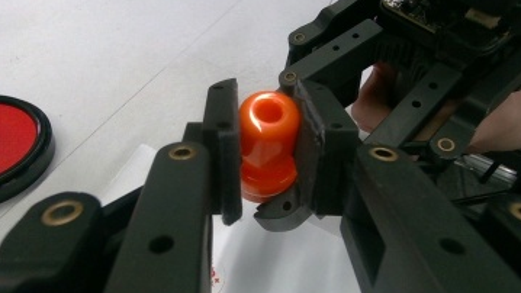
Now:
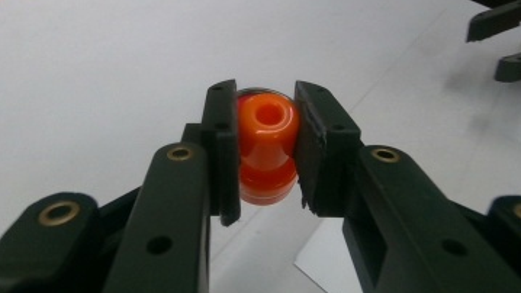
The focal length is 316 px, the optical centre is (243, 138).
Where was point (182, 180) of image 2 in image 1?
on the gripper
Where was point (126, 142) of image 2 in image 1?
out of view
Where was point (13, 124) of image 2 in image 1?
out of view
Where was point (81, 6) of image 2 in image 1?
out of view
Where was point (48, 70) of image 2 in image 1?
out of view
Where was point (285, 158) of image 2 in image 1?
moved
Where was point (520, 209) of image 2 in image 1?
on the gripper
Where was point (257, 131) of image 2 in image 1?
moved
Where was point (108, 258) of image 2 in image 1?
on the gripper
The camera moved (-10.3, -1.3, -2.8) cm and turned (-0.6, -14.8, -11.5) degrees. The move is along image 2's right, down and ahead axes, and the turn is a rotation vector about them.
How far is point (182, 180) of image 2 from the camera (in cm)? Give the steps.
In image 1: it moves with the camera, so can't triangulate
Depth by eye: about 6.6 cm
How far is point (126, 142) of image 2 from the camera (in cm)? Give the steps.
In image 1: out of view, so can't triangulate
Depth by eye: about 20.3 cm
